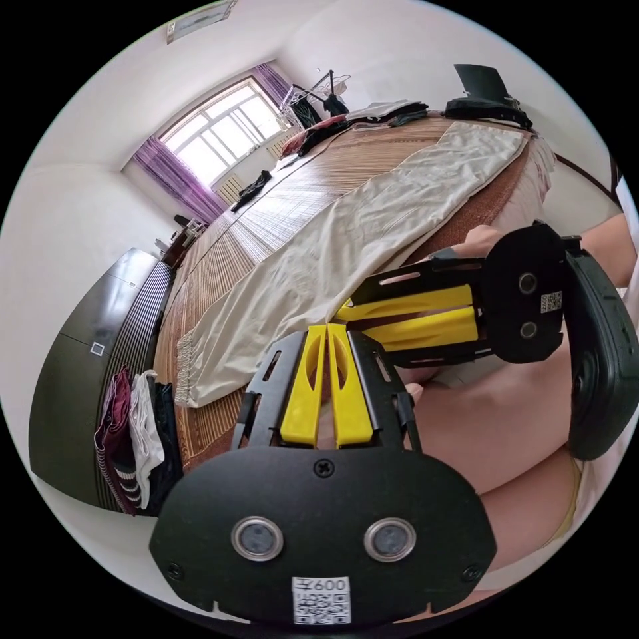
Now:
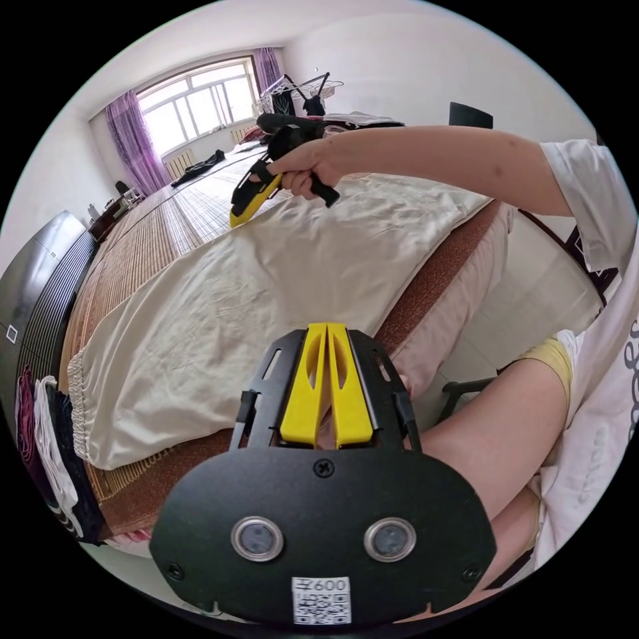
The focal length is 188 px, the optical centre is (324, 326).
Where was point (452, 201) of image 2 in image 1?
[471, 170]
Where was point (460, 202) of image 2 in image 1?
[479, 170]
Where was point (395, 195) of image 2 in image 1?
[421, 178]
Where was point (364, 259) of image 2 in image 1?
[396, 237]
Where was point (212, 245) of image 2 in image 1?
[284, 246]
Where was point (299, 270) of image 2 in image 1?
[350, 253]
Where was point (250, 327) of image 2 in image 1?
[320, 295]
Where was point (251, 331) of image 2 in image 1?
[321, 297]
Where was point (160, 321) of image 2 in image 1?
[254, 303]
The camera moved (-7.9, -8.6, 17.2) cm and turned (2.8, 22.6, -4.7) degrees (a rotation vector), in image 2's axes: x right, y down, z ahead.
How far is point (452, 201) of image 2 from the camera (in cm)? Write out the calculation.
Same point in image 1: (471, 170)
Lens distortion: too large to triangulate
Depth: about 59.2 cm
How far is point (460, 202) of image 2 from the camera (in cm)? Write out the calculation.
Same point in image 1: (479, 170)
Lens distortion: too large to triangulate
Depth: about 58.4 cm
